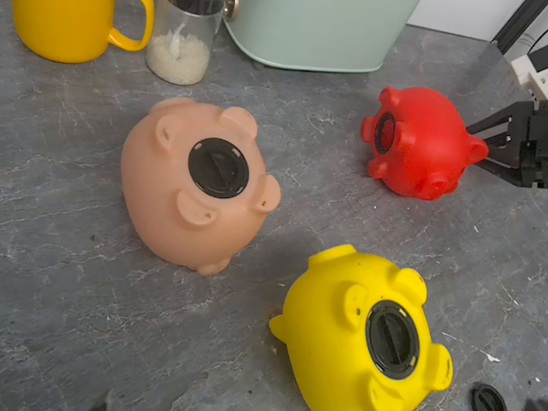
> Check the photo: how much farther is the red pig located at x=419, y=141 than the pink pig located at x=198, y=184?
13.1 centimetres
> i need the depth for the loose black plug located at x=489, y=405
38.3 centimetres
> Which is nearer to us in this shot, the spot at x=69, y=153 or the yellow pig located at x=364, y=341?
The yellow pig located at x=364, y=341
> Using depth, how far is the pink pig located at x=198, y=184 from the red pig located at x=419, y=141?
24.3 centimetres
> How much farther than the spot at x=188, y=211 is the spot at x=217, y=299 from the camera?
8.0 centimetres
> For the spot at x=422, y=116 and the spot at x=74, y=262, how much farther from the camera is the first?
9.6 centimetres
> How much more distant from the viewpoint is the spot at x=508, y=83 than the spot at x=530, y=335?
30.4 centimetres
> Let me check the distance from the spot at x=508, y=83 to the loose black plug located at x=489, y=405.
58.6 centimetres
